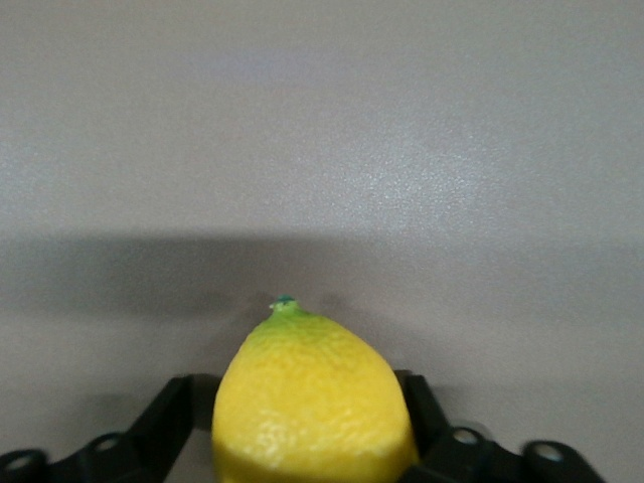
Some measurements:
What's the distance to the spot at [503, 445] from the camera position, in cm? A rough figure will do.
Approx. 15 centimeters.

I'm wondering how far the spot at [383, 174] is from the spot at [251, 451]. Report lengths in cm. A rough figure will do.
Approx. 10 centimeters.

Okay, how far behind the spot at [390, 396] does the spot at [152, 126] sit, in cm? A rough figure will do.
Approx. 3 centimeters.

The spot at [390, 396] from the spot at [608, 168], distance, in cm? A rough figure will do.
Approx. 12 centimeters.

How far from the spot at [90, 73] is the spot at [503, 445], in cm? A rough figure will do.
Approx. 21 centimeters.

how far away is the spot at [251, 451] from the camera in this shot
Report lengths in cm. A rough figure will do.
Approx. 10 centimeters.

